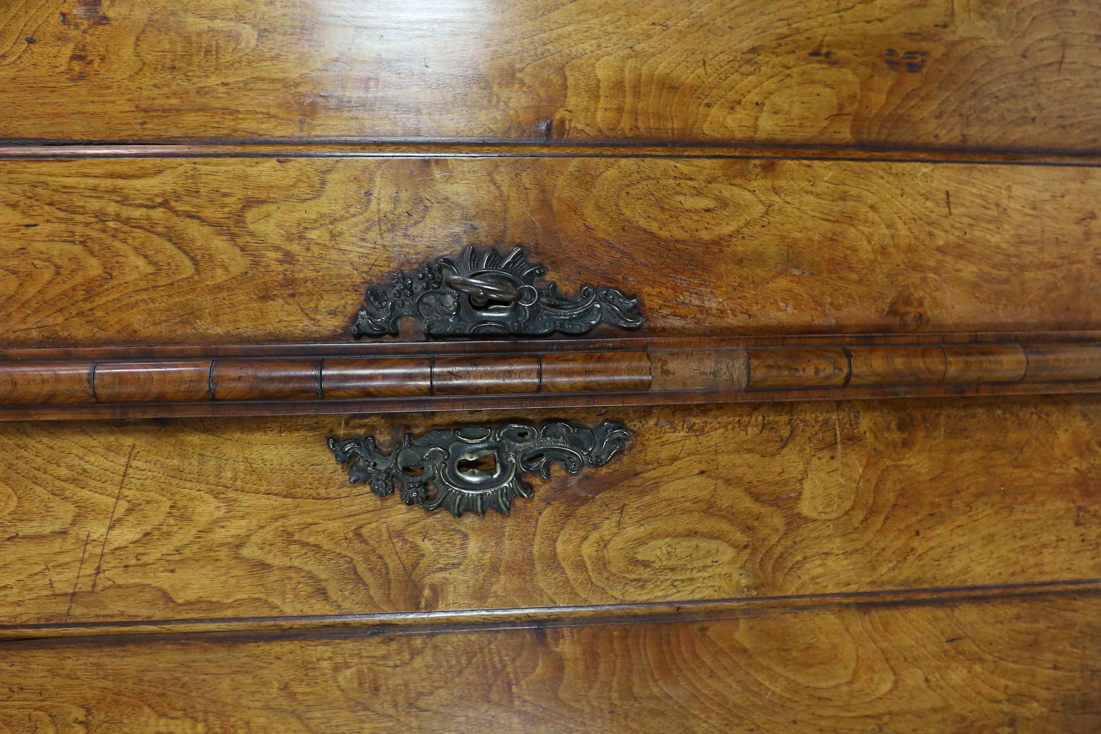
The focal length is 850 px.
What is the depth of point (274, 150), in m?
0.384
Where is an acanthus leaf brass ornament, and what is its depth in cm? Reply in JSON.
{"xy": [473, 452], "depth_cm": 39.5}
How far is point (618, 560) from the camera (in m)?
0.414
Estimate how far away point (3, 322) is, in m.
0.376
